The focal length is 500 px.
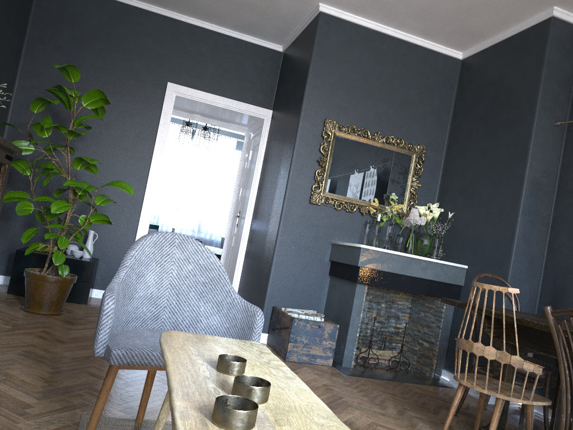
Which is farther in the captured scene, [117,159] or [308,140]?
[117,159]

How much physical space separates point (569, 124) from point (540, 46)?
646 mm

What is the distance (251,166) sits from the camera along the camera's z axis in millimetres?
6059

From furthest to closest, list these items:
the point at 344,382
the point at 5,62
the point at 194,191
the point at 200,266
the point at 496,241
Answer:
the point at 194,191 → the point at 5,62 → the point at 496,241 → the point at 344,382 → the point at 200,266

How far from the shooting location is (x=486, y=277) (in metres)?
3.91

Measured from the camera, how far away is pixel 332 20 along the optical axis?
4429 mm

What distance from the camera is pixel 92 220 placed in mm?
3855

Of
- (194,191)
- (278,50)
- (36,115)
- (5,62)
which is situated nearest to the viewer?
(5,62)

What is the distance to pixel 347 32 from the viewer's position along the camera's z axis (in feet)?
14.7

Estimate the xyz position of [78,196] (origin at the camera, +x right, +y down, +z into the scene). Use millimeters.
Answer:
(-1612, -207, 3847)

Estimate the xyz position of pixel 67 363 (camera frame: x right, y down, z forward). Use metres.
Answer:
(-1.18, 0.76, 2.69)

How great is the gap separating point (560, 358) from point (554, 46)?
2898mm

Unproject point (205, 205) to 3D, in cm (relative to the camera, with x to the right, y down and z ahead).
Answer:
(-160, -34, 975)

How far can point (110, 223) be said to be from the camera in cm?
387

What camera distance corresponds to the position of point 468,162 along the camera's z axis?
4417mm

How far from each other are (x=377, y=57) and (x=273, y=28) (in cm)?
117

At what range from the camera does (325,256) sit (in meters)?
4.43

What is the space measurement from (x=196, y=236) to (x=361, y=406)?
715cm

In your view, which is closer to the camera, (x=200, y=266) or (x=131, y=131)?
(x=200, y=266)

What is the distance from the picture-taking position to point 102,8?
4.93m

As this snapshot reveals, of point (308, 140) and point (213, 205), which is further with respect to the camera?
point (213, 205)

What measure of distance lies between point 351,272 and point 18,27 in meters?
3.68

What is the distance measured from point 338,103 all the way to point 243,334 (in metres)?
2.93
